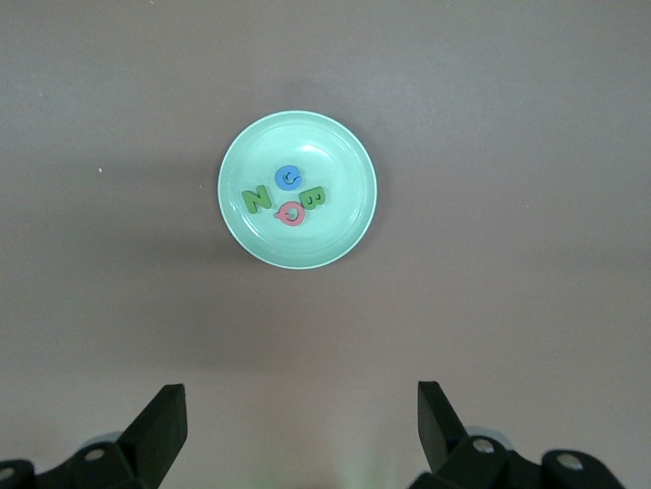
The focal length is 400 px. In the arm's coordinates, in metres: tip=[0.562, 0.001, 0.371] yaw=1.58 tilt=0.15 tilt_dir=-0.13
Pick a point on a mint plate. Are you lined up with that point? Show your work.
Mint plate: pixel (237, 219)
Spot straight below the gripper: (322, 217)
Error right in the image ≈ -0.110 m
Error up in the image ≈ 0.000 m
Image right, in the arm's axes = (cos(yaw), sin(yaw)) = (cos(1.58), sin(1.58)) = (-0.009, 1.000)
Image up, in the arm's axes = (-sin(yaw), cos(yaw)) = (-1.000, -0.009)
Move = error right × image right + error up × image up = -0.110 × (-0.009, 1.000) + 0.000 × (-1.000, -0.009) = (0.001, -0.110) m
Target = tip + move = (0.562, 0.001) + (0.001, -0.110) = (0.563, -0.109) m
Distance to move = √(0.001² + (-0.110)²) = 0.110 m
Lined up (within 0.02 m)? 0.110 ≥ 0.02, so no
